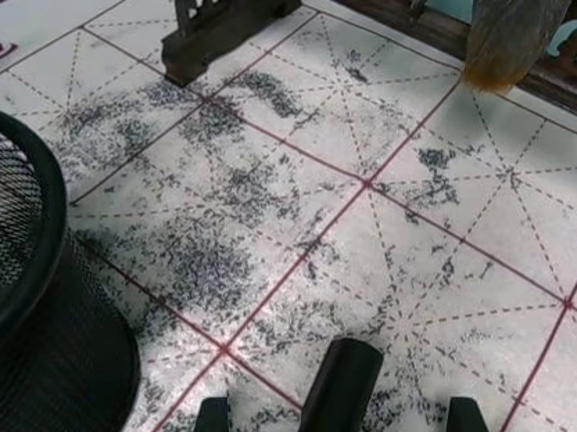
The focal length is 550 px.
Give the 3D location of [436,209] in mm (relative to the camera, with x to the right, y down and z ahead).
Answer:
(67, -3, 245)

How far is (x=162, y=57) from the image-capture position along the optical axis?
28.7cm

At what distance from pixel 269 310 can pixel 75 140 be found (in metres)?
0.133

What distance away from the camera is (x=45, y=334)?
0.437 ft

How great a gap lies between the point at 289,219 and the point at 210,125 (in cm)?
7.1

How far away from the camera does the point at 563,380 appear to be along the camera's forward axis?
0.198 metres

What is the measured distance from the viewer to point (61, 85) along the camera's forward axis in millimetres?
294

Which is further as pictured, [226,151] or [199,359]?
[226,151]

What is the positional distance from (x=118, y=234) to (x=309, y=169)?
0.091 m

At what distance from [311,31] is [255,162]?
0.352 ft

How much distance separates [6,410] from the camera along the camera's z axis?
0.132 m

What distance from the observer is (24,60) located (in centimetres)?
30.6

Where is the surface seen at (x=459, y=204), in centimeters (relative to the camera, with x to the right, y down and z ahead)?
(7.9, -0.5, 24.7)

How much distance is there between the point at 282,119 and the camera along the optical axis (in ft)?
0.918

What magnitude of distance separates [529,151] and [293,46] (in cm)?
14.1

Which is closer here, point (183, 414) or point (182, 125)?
point (183, 414)

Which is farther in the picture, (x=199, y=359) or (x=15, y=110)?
(x=15, y=110)

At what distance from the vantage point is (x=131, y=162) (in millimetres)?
262

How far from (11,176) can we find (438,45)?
0.564ft

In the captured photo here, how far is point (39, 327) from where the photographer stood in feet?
0.426

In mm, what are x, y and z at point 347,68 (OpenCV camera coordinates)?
(33, -81, 303)
